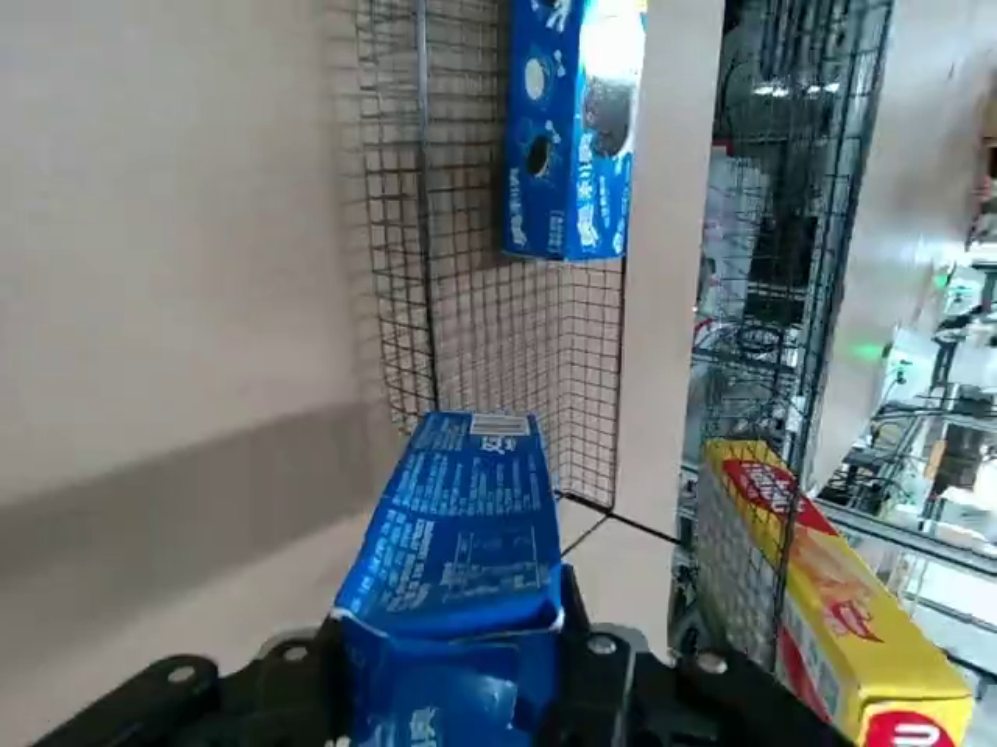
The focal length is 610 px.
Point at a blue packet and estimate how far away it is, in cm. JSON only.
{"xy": [447, 599], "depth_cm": 13.0}
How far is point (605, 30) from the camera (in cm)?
32.5
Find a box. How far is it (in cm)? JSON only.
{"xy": [577, 61], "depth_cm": 32.0}
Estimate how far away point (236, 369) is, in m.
0.283
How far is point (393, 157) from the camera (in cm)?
32.0
